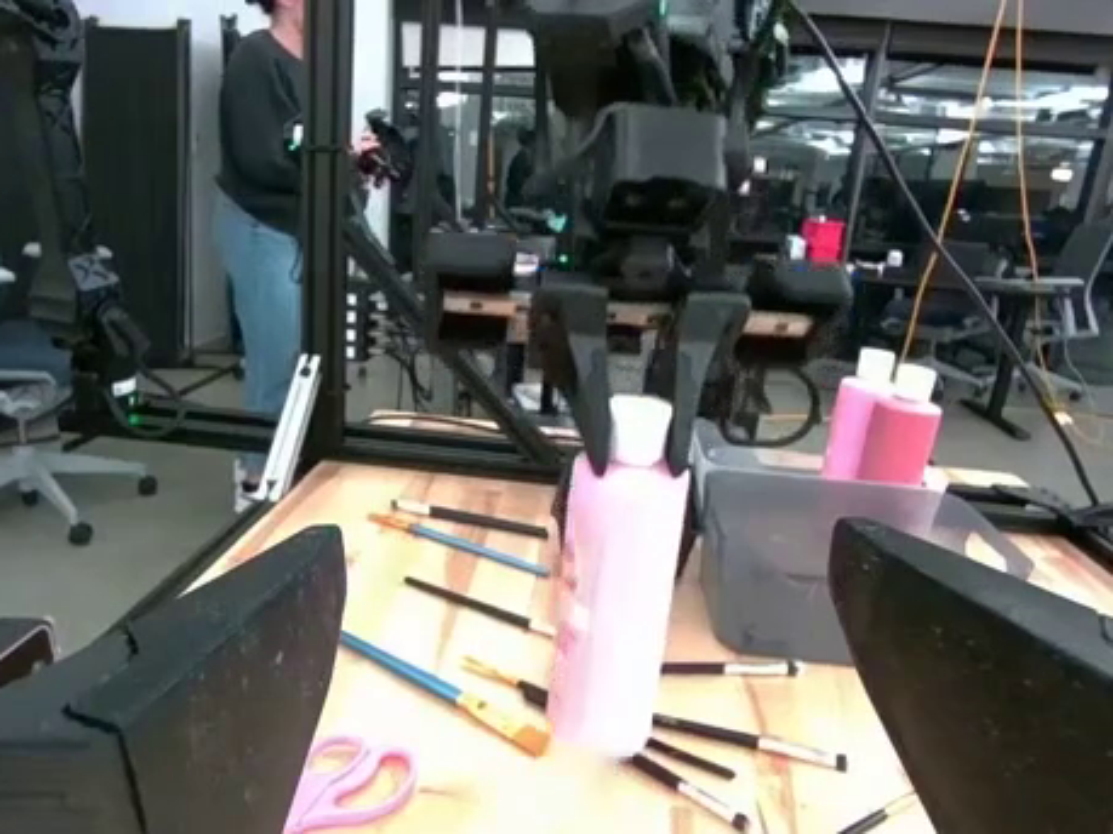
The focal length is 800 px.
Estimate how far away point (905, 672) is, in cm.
9.8
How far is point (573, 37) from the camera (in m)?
0.32
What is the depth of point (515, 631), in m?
0.52
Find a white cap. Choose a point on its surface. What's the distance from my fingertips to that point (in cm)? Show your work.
Where the fingertips would meet: at (612, 572), depth ≈ 10.9 cm
White cap: at (641, 413), depth ≈ 31.7 cm
Ahead = object depth - fingertip depth = 31.7 - 10.9 = 20.8 cm
Right of the fingertips ≈ 3.2 cm
Down from the fingertips ≈ -2.8 cm
Straight-line distance = sqrt(ahead^2 + right^2 + down^2) = sqrt(20.8^2 + 3.2^2 + (-2.8)^2) = 21.2 cm
